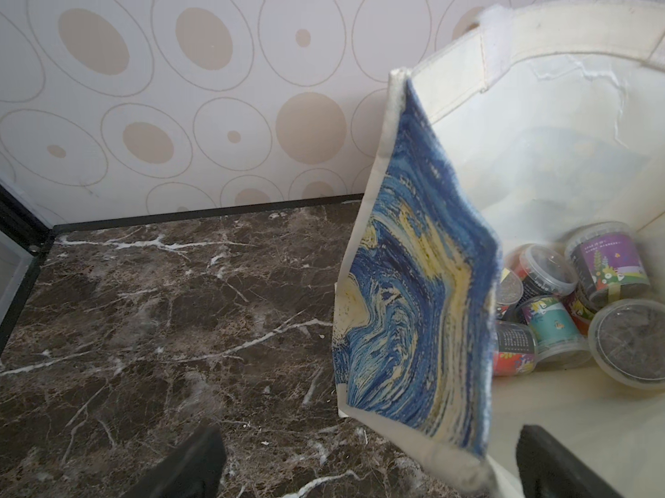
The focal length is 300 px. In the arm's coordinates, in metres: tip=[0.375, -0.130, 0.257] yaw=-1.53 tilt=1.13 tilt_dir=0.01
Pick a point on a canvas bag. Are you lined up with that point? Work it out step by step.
Canvas bag: pixel (591, 111)
Where the gripper would land if it went straight down: (354, 495)
Error right in the picture ≈ 0.189 m
Error up in the picture ≈ 0.235 m
Picture right, in the arm's axes = (cos(yaw), sin(yaw)) = (cos(-1.53), sin(-1.53)) = (0.041, -0.999)
Picture up, in the arm's axes = (-sin(yaw), cos(yaw)) = (0.999, 0.041)
Move = error right × picture right + error up × picture up = 0.189 × (0.041, -0.999) + 0.235 × (0.999, 0.041) = (0.243, -0.179) m
Target = tip + move = (0.375, -0.130) + (0.243, -0.179) = (0.618, -0.309) m
Distance to move = √(0.243² + (-0.179)²) = 0.302 m
Lined up (within 0.02 m)? 0.302 ≥ 0.02, so no
